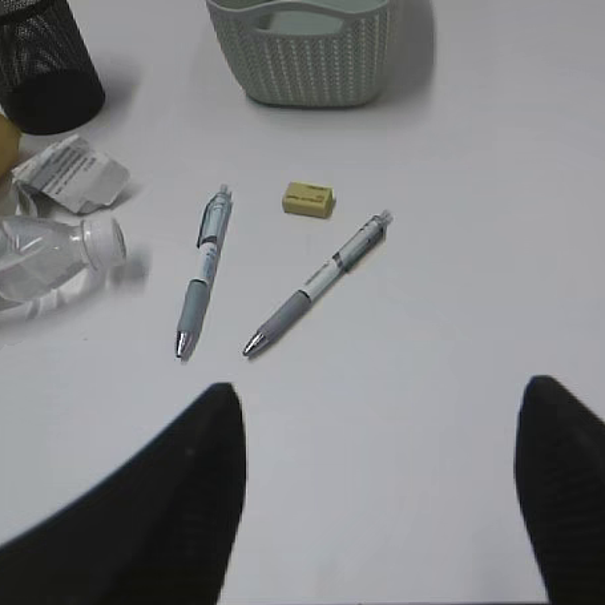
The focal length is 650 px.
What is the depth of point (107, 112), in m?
0.538
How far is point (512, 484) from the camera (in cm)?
34.3
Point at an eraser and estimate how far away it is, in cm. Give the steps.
Position in the image: (311, 200)
Edge pixels: (284, 196), (333, 203)
Apparent size = √((333 - 284)² + (203 - 196)²) = 49 px
Physical size ≈ 3.5 cm
Depth = focal length · physical size / apparent size = 650 · 3.5 / 49 = 46.4 cm
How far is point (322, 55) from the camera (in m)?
0.490
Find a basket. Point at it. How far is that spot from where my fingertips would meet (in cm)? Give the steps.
Where the fingertips would meet: at (383, 430), depth ≈ 12.1 cm
Basket: at (294, 52), depth ≈ 48.9 cm
Forward = object depth - fingertip depth = 48.9 - 12.1 = 36.8 cm
Right of the fingertips ≈ -7.0 cm
Down from the fingertips ≈ -20.6 cm
Distance = √(forward² + right² + down²) = √(36.8² + (-7.0)² + (-20.6)²) = 42.8 cm
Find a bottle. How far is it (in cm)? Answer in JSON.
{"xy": [19, 258], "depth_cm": 38.9}
